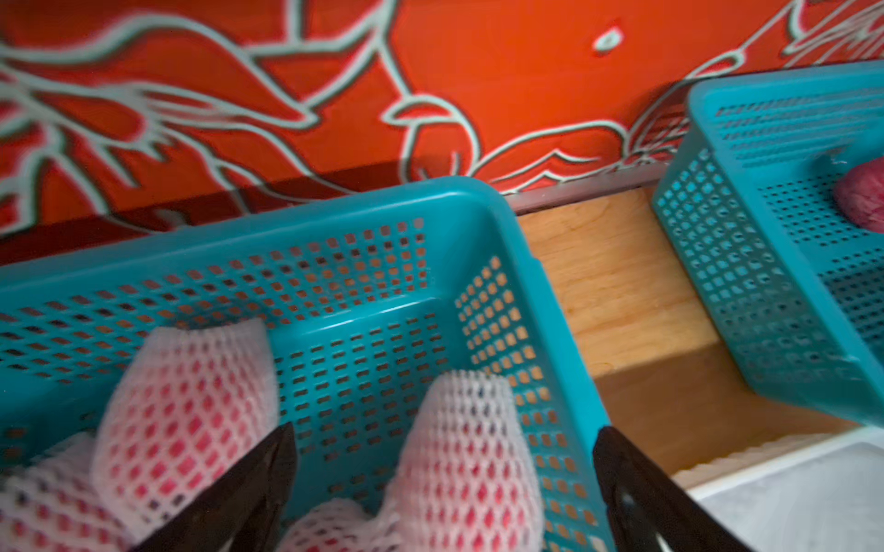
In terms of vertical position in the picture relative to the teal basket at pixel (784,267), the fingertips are further down.
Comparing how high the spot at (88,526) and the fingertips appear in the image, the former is lower.
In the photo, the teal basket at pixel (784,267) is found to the right of the gripper.
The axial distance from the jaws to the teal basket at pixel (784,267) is 0.113m.
